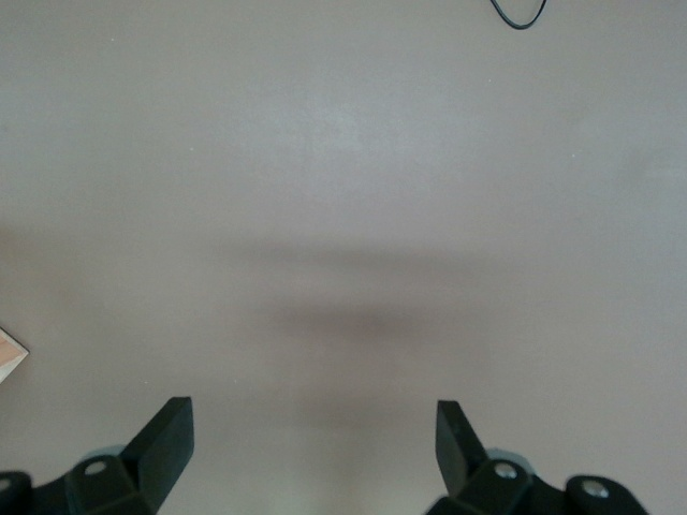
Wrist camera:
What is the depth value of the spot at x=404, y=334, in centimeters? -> The depth is 60.3 centimeters.
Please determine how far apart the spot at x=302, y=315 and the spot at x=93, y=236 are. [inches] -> Around 11.7 inches, point to point.
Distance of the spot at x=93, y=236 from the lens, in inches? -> Approximately 22.5 inches.
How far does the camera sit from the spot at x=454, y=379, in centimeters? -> Depth: 61.4 centimeters.
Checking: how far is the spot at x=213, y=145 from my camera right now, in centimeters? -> Roughly 54.8 centimeters from the viewpoint.
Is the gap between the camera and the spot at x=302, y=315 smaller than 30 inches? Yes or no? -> yes
